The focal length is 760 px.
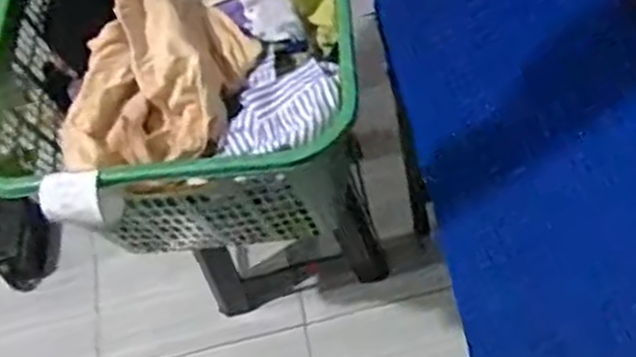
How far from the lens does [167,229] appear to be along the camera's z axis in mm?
1001

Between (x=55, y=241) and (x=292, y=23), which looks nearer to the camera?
(x=292, y=23)

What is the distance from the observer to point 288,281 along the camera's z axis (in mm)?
1522

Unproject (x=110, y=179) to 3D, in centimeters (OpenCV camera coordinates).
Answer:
(-20.7, 0.0, 81.4)

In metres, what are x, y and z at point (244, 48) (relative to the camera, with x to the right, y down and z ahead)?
(-0.086, -0.158, 0.935)

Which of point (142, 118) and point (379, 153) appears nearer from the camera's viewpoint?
point (142, 118)

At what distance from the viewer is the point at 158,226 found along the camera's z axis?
985mm

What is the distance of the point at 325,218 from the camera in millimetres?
1507

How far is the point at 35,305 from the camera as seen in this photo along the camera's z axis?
1.63 meters

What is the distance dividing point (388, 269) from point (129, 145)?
2.358 ft

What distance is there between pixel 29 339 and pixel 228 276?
1.370 ft

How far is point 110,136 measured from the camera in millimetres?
909

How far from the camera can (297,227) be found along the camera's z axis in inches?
40.23

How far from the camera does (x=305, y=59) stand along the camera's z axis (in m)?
0.94

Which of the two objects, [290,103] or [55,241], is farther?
[55,241]

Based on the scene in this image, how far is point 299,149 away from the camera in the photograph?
783mm

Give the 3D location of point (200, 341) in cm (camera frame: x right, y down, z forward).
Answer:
(-22.3, 31.6, 154.4)

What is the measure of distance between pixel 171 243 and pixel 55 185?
274 mm

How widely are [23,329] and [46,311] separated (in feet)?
0.19

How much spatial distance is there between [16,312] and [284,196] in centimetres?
92.8

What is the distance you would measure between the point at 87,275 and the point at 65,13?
2.070ft
